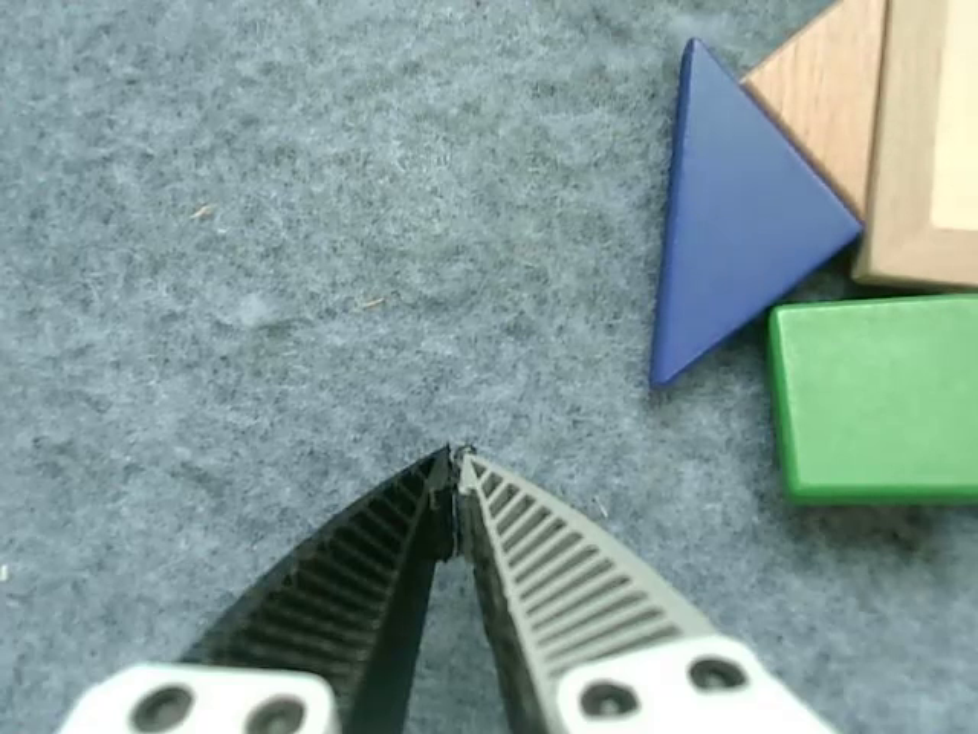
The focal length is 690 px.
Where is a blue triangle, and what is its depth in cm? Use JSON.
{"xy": [755, 220], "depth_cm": 12.3}
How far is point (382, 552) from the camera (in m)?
0.10
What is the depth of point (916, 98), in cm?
12.3
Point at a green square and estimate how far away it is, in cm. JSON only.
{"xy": [874, 375], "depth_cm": 11.5}
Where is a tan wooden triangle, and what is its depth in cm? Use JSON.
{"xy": [816, 84], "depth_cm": 12.4}
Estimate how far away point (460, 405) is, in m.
0.13
